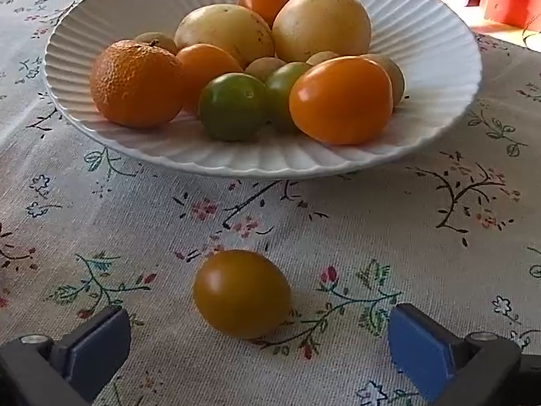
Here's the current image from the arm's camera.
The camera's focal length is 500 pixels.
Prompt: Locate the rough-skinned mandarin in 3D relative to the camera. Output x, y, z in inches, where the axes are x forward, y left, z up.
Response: [6.7, 1.7, 1.6]

